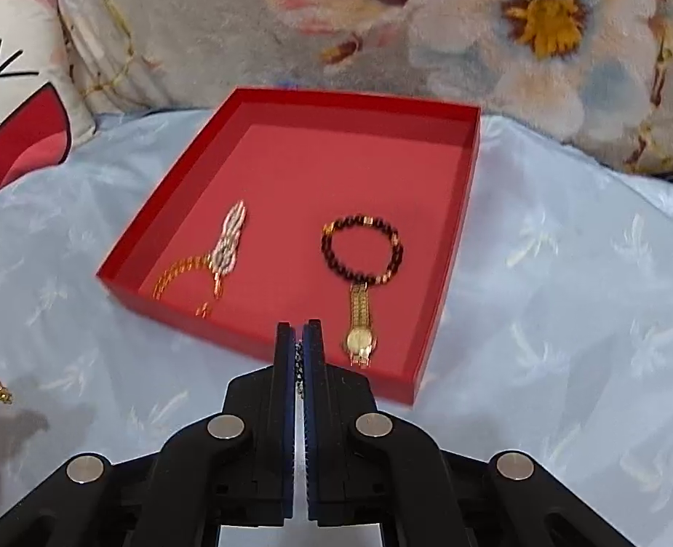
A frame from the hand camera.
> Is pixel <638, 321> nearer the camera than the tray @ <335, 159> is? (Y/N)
Y
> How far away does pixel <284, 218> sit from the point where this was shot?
Its depth is about 0.373 meters.
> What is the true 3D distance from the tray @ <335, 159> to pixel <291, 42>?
It comes to 0.133 meters.
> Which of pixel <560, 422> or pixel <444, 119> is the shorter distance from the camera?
pixel <560, 422>
